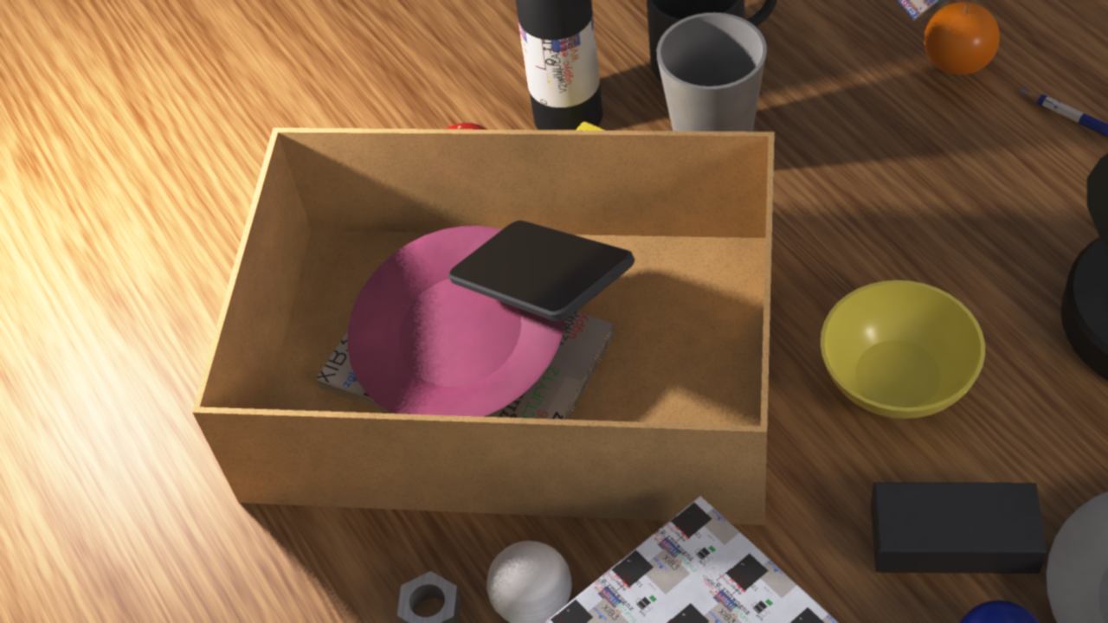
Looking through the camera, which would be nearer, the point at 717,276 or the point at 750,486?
the point at 750,486

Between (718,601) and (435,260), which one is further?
(435,260)

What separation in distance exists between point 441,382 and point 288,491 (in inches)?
5.42

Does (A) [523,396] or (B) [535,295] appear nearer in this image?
(B) [535,295]

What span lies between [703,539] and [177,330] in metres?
0.473

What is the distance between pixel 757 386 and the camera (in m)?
1.143

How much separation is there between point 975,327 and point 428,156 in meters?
0.426

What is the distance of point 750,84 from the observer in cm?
119.1

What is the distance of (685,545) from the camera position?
1.006 m

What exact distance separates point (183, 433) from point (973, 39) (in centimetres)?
70.7

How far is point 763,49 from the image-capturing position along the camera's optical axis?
47.17 inches

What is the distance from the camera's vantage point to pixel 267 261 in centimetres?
116.9

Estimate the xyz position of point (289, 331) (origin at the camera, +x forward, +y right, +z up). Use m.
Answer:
(1.216, -0.207, -0.016)

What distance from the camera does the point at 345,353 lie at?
1182mm

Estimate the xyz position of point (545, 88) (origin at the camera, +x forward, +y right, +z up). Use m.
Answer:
(1.270, -0.007, 0.183)

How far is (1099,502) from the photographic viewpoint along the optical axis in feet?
3.405

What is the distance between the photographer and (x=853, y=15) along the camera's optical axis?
137.3cm
